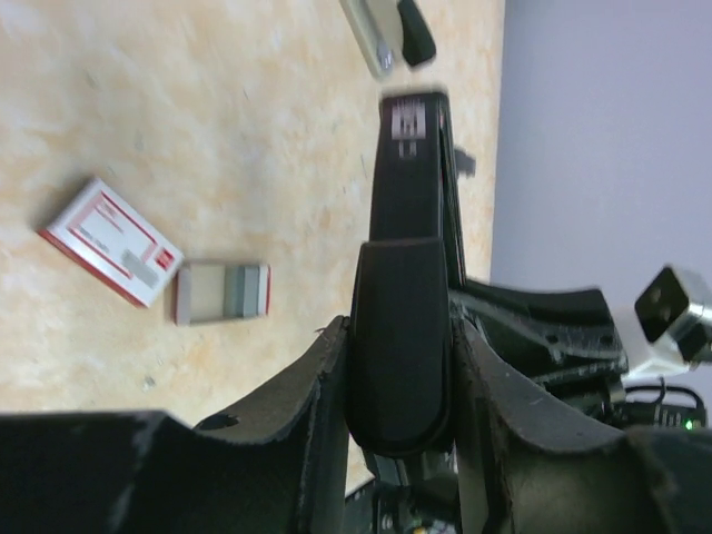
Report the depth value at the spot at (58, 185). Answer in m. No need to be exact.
0.26 m
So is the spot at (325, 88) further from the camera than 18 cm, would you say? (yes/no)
yes
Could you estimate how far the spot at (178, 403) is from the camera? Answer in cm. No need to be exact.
33 cm
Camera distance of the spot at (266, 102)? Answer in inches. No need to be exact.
14 in
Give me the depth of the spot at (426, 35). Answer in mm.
435 mm
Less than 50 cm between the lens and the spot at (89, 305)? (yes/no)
yes
